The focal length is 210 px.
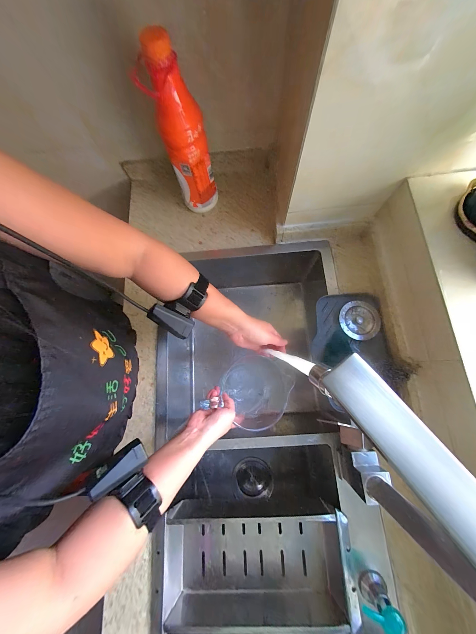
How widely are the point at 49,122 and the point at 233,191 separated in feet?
1.471

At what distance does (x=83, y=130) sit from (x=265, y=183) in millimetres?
462

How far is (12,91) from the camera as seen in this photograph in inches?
17.75

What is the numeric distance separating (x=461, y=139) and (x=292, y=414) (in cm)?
63.0

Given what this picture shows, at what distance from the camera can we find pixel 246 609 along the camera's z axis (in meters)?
0.388

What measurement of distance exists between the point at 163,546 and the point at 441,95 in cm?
80.8

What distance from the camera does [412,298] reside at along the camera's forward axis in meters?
0.400

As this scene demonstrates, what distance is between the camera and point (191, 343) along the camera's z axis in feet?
2.218

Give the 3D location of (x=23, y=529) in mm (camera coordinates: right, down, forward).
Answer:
(-282, 280, 283)

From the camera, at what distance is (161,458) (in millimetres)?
315

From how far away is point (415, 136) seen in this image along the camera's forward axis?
31.9 cm

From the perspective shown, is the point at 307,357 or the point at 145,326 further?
the point at 307,357

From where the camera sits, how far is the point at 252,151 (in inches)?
21.33

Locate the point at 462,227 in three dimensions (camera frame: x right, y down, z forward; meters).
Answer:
(0.359, -0.143, 0.345)

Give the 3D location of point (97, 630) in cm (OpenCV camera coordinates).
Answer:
(-28.0, 62.3, 42.7)

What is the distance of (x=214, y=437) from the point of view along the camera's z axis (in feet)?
1.178

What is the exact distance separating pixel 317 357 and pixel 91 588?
46.9cm

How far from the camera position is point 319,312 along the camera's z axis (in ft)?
1.610

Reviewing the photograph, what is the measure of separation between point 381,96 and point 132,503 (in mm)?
589

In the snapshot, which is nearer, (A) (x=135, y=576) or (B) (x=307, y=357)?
(A) (x=135, y=576)

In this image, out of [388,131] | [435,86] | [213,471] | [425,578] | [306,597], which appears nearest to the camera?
[435,86]

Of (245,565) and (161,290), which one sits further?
(245,565)

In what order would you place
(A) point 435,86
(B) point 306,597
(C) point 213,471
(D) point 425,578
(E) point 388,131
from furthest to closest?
1. (C) point 213,471
2. (B) point 306,597
3. (D) point 425,578
4. (E) point 388,131
5. (A) point 435,86
